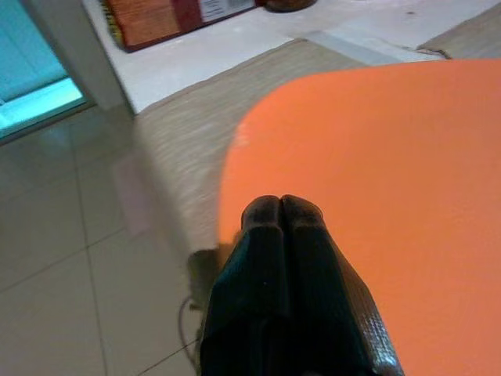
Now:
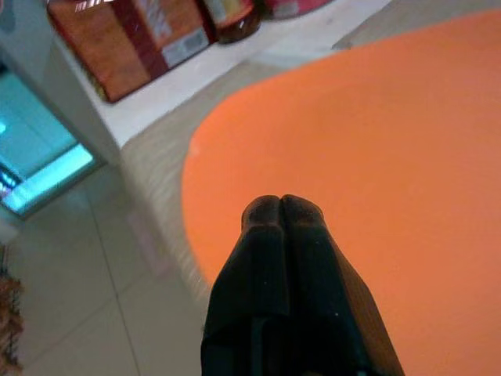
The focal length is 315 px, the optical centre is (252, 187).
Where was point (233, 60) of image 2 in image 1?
[286, 35]
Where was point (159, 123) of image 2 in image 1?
[190, 93]
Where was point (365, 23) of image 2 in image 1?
[460, 28]
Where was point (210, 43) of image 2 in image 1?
[256, 5]
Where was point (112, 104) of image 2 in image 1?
[128, 53]
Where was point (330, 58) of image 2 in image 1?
[424, 64]
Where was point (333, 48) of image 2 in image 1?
[419, 51]
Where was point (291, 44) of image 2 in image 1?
[362, 31]
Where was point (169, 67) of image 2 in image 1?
[204, 23]
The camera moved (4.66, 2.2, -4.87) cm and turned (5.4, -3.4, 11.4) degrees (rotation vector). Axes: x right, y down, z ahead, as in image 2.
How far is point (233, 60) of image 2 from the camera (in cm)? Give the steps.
In image 1: (286, 35)
Lens distortion: small
Corrected for the turn = (286, 35) rotated by (-5.4, 3.4, -11.4) degrees = (276, 64)
Shift in x = 276 - 233 = 43 px
Pixels from centre = 276 - 252 = 24 px
Depth = (focal length * move right - pixels from centre * move ahead) / shift = (315 * 4.66 - 24 * (-4.87)) / 43 = (1467.9 - (-116.88)) / 43 = 1584.78 / 43 = 36.9 cm
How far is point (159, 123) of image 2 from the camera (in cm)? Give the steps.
In image 1: (190, 93)
Lens distortion: small
Corrected for the turn = (190, 93) rotated by (-5.4, 3.4, -11.4) degrees = (196, 137)
Shift in x = 196 - 159 = 37 px
Pixels from centre = 196 - 252 = -56 px
Depth = (focal length * move right - pixels from centre * move ahead) / shift = (315 * 4.66 - (-56) * (-4.87)) / 37 = (1467.9 - 272.72) / 37 = 1195.18 / 37 = 32.3 cm
